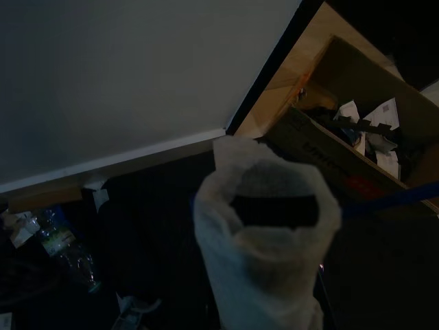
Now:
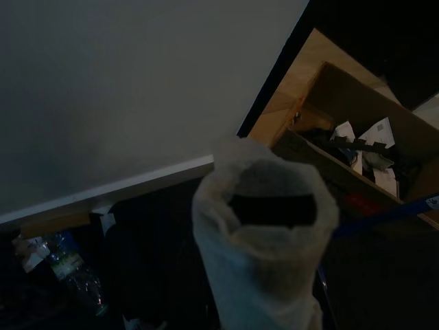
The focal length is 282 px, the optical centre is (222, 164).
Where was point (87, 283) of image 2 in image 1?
[79, 260]
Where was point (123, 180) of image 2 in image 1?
[117, 155]
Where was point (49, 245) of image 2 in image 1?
[39, 220]
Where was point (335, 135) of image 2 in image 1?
[338, 114]
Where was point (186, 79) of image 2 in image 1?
[188, 44]
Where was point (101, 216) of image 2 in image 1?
[94, 191]
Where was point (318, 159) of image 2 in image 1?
[321, 139]
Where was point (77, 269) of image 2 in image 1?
[68, 245]
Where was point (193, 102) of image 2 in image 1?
[194, 71]
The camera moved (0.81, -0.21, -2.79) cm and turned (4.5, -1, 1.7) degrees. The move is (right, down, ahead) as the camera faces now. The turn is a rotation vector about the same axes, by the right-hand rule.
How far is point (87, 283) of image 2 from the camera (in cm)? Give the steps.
Same point in image 1: (79, 260)
Lens distortion: small
Corrected for the turn = (79, 260) rotated by (-4.5, 1, -1.7) degrees = (84, 289)
Shift in y = 289 - 283 = 6 px, too small to triangulate
Depth ≈ 53.5 cm
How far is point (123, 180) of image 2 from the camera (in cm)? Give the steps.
Same point in image 1: (117, 155)
Lens distortion: small
Corrected for the turn = (117, 155) rotated by (-4.5, 1, -1.7) degrees = (123, 180)
Shift in x = 123 - 123 = 0 px, too small to triangulate
Depth ≈ 58.0 cm
